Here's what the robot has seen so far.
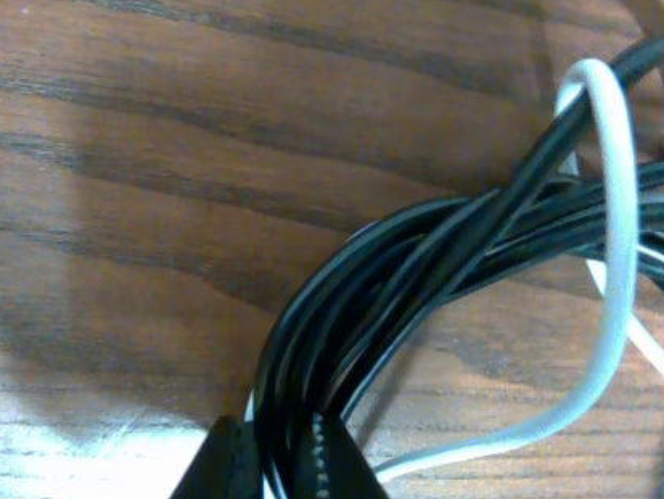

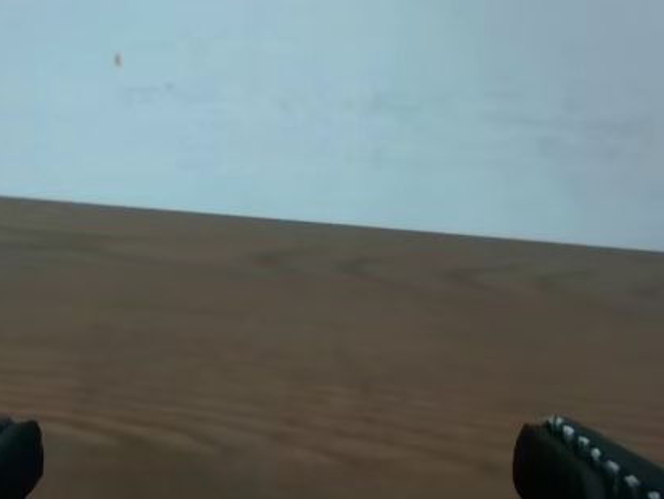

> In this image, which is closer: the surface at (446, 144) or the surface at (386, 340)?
The surface at (386, 340)
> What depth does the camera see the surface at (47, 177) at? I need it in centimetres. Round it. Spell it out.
Fifty-eight centimetres
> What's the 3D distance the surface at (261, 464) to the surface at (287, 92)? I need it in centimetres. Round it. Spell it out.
Thirty-nine centimetres
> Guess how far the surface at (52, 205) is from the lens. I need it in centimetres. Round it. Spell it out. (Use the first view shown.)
Eight centimetres
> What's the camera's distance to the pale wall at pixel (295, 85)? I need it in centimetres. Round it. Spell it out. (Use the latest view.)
Fifty-six centimetres
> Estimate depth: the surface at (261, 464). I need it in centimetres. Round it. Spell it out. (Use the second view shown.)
Thirty-one centimetres
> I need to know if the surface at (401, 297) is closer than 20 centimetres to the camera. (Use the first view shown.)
Yes
